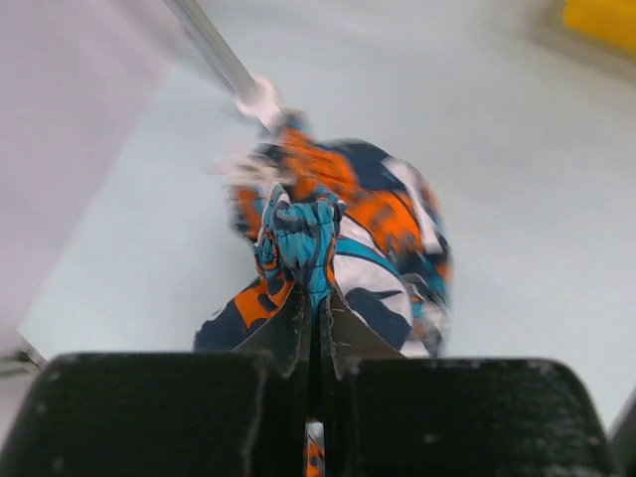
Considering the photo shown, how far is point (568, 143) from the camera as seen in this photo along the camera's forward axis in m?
0.415

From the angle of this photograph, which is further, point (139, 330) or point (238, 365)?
point (139, 330)

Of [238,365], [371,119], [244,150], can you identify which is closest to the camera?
[238,365]

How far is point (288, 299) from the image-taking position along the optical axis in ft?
0.387

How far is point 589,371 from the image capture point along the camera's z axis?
0.381 metres

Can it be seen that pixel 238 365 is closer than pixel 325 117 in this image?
Yes

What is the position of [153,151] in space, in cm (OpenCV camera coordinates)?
(-24.7, -13.3, 56.9)

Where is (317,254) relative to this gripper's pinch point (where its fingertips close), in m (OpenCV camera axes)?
(0.001, -0.013, -0.025)

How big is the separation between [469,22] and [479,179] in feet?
0.645

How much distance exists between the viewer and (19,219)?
1.677 feet

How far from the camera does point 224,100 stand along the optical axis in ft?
1.792

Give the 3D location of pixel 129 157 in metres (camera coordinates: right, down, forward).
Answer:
(-0.288, -0.126, 0.580)

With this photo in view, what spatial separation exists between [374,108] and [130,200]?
0.372 m

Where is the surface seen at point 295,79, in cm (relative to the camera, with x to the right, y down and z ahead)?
(-3.5, -21.7, 51.9)

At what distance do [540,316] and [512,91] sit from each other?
251 millimetres

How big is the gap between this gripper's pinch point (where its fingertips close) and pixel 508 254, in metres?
0.335

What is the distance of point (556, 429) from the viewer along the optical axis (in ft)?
0.100

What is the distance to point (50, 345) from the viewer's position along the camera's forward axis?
57.3 cm

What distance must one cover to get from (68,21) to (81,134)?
0.456ft

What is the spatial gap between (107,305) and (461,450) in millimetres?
617

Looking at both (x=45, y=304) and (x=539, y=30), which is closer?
(x=539, y=30)

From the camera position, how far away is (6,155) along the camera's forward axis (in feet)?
1.510

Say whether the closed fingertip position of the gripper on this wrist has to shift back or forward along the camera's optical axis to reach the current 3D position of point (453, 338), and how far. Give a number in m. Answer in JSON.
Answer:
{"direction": "forward", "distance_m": 0.270}

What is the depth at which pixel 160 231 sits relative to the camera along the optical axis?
21.48 inches

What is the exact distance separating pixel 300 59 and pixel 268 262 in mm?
446

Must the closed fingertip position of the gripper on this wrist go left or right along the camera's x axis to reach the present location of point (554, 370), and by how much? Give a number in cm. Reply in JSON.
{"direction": "right", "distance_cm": 2.2}

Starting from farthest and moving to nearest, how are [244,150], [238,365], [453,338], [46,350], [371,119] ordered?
[46,350] → [244,150] → [371,119] → [453,338] → [238,365]
